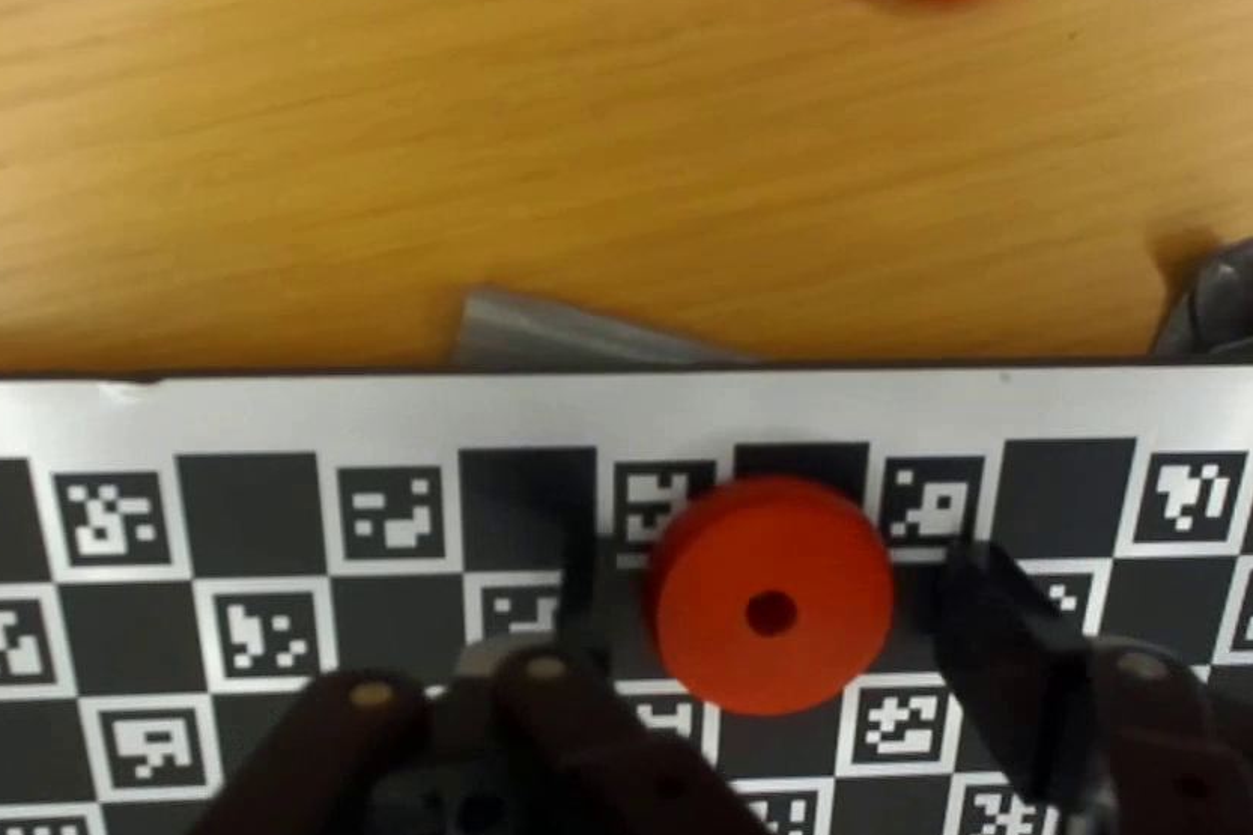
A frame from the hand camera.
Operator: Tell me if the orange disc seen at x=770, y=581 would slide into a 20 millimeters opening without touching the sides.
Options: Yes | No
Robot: No
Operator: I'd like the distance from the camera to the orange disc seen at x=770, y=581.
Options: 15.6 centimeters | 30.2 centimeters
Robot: 15.6 centimeters
